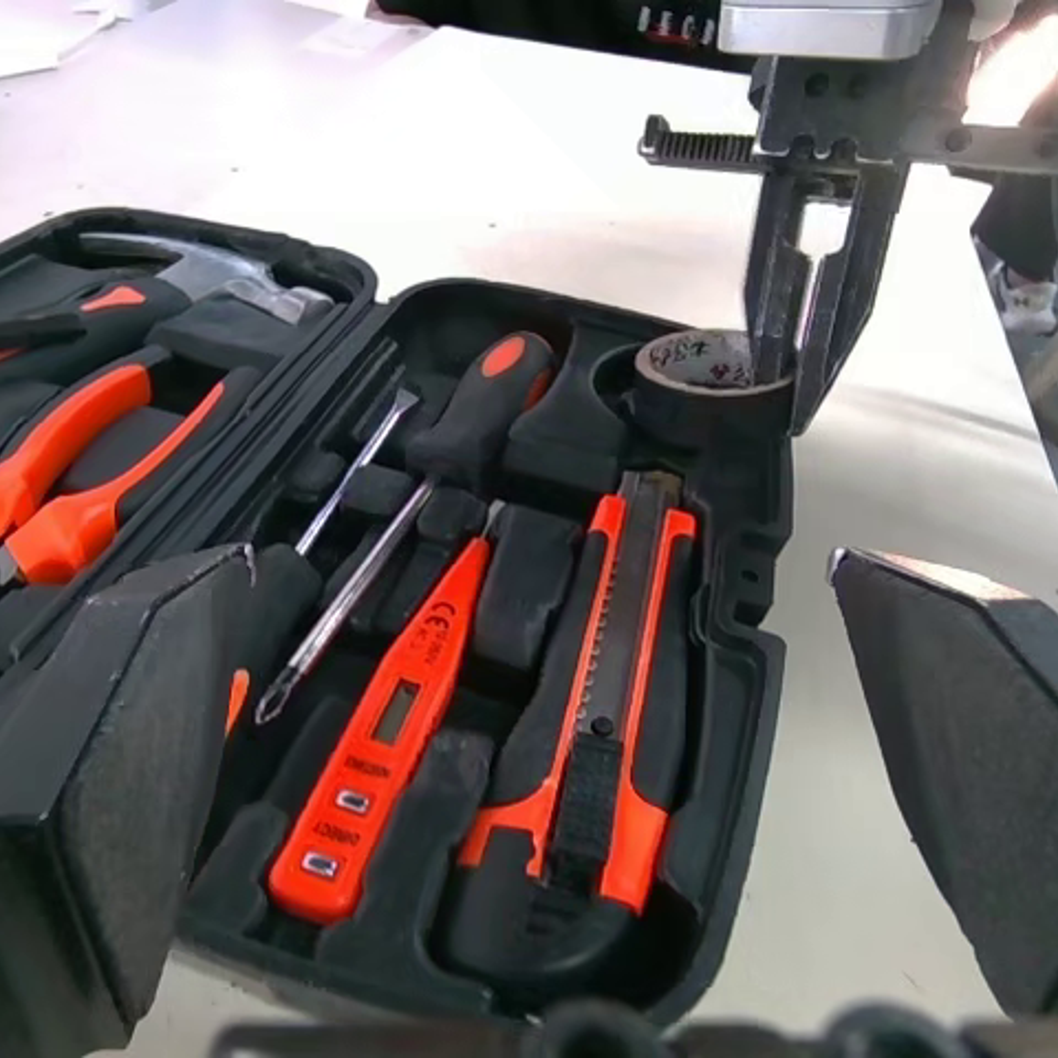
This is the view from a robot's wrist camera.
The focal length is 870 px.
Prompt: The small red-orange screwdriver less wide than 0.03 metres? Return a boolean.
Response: true

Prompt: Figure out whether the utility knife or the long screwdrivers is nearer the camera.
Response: the utility knife

